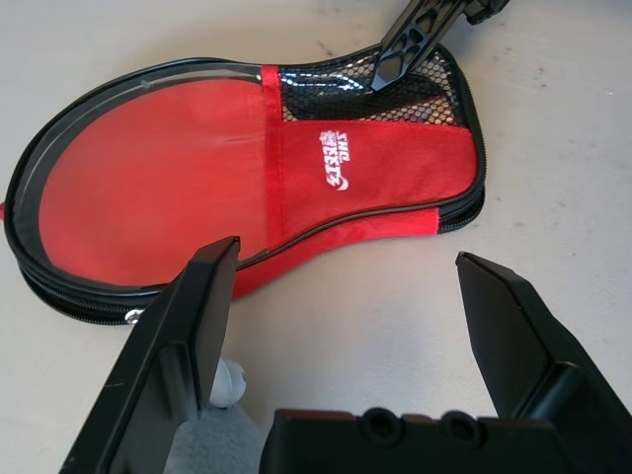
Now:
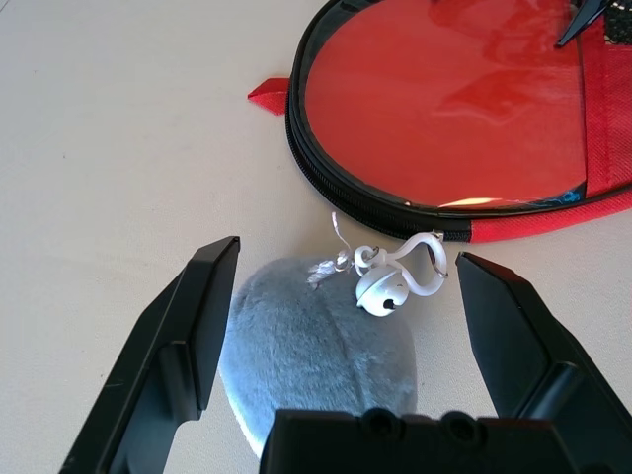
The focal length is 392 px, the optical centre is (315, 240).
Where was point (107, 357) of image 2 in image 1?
out of view
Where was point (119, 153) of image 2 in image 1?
out of view
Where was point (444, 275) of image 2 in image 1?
hidden
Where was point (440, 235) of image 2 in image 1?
hidden
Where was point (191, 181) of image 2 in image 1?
out of view
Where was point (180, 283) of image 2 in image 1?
on the gripper
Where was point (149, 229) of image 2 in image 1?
out of view
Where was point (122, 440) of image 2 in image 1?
on the gripper
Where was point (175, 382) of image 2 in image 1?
on the gripper
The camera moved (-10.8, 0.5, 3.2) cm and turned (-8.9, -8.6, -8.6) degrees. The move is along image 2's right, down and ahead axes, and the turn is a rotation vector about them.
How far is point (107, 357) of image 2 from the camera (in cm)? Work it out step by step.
In image 1: out of view, so can't triangulate
Depth by eye ≈ 20.8 cm
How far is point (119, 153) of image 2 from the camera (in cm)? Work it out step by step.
In image 1: out of view, so can't triangulate
Depth by eye ≈ 24.7 cm
